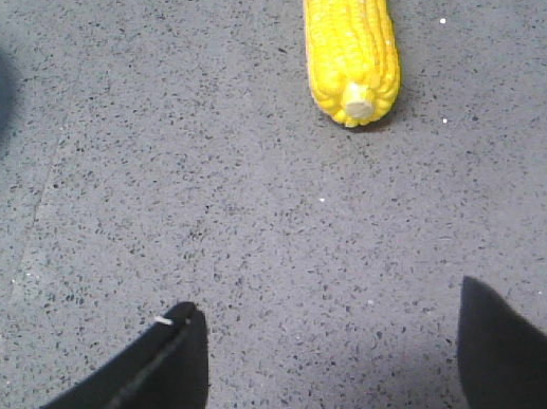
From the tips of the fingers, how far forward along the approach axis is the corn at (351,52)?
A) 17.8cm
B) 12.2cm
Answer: A
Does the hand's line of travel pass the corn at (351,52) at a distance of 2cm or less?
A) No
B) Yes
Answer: A
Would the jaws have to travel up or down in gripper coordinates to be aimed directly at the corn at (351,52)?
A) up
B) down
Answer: A
